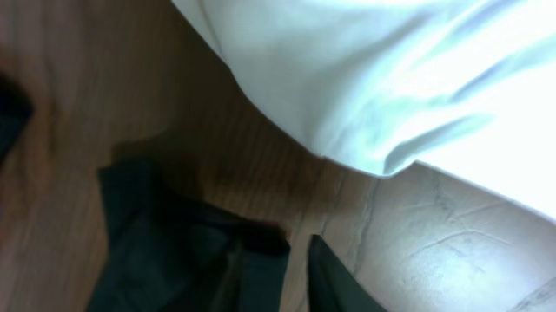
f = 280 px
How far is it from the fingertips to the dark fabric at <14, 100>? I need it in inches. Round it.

7 in

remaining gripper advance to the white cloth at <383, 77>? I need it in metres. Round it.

0.03 m

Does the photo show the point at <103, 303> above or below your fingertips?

below

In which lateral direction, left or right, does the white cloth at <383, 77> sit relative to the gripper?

right

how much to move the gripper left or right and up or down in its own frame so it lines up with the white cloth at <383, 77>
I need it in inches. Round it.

2 in to the right / 2 in up

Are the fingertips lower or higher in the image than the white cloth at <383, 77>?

lower

